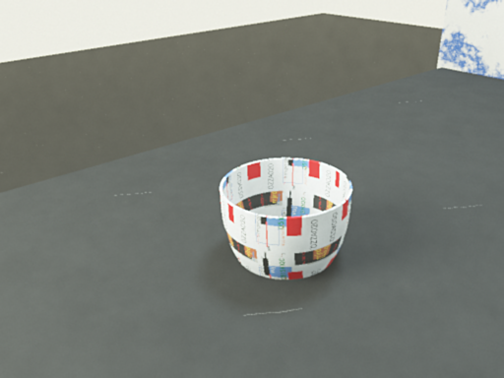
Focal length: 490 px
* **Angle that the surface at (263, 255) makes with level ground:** 80°
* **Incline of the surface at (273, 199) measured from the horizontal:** 79°
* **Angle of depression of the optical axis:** 27°
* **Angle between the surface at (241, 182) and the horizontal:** 88°
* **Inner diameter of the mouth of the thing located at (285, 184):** 0.122 m
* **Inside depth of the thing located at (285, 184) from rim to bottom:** 0.068 m
